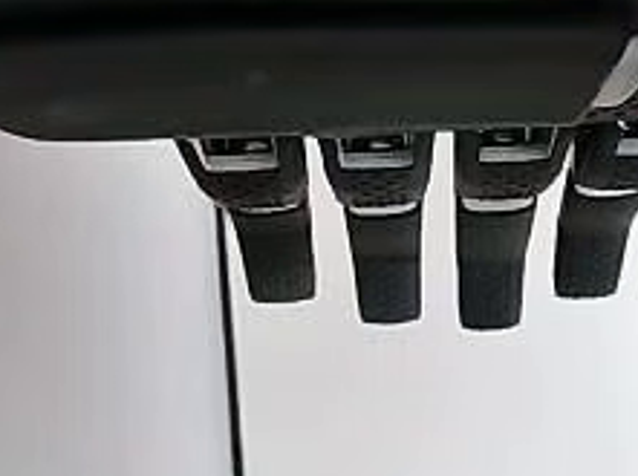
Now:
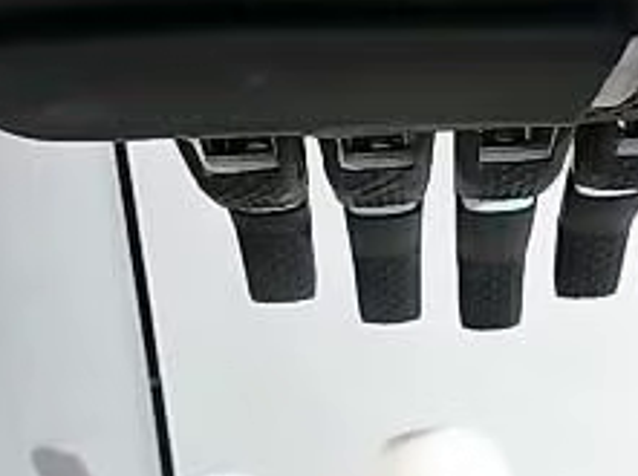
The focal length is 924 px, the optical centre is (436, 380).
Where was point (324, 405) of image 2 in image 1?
out of view
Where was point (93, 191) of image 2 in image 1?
out of view
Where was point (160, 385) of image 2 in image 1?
out of view
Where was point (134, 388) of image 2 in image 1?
out of view
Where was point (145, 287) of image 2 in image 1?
out of view
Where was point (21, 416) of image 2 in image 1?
out of view
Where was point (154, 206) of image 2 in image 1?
out of view
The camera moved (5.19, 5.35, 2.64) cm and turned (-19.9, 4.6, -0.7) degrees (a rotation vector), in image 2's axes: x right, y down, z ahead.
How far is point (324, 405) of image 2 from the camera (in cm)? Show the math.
Match in image 1: out of view, so can't triangulate
Depth ≈ 147.1 cm
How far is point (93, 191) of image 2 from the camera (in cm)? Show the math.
Match in image 1: out of view, so can't triangulate
Depth ≈ 141.4 cm
